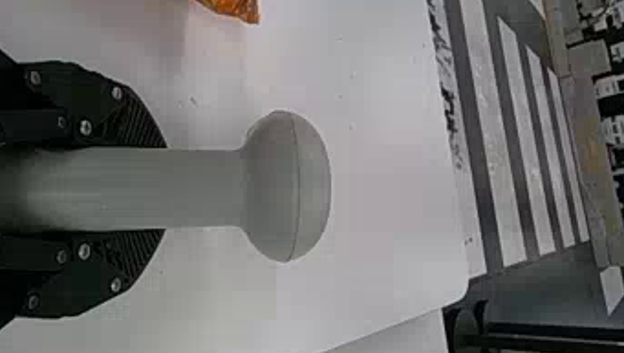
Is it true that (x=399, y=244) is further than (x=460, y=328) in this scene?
No

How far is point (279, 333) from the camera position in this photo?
271mm

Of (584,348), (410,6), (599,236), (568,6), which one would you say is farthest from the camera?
(568,6)

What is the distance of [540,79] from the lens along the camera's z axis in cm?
477.3

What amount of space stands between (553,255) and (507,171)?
4.061ft

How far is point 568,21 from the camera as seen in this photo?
6.442 meters

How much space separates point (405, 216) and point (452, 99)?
8.010 feet

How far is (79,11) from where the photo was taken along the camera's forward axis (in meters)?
0.207

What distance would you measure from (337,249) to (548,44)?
639.6 cm

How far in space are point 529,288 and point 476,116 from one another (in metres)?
1.402

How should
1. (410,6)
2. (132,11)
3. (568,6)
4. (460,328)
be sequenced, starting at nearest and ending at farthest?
(132,11)
(410,6)
(460,328)
(568,6)

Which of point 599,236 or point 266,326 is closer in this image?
point 266,326

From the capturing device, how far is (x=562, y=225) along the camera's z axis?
429.4cm

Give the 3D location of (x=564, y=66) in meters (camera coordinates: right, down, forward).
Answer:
(3.474, -1.515, 5.689)

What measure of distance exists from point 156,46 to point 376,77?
0.795 ft

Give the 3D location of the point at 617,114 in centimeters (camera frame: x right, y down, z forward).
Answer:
(560.7, -114.2, 761.4)

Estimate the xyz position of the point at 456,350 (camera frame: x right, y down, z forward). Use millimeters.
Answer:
(724, 877, 2011)

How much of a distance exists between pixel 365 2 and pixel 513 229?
3.076 metres

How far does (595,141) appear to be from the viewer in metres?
6.384

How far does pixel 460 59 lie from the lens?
9.524ft

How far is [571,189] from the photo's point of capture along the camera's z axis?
16.465ft

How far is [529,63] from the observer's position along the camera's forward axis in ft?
14.924

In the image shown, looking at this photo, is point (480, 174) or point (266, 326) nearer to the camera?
point (266, 326)
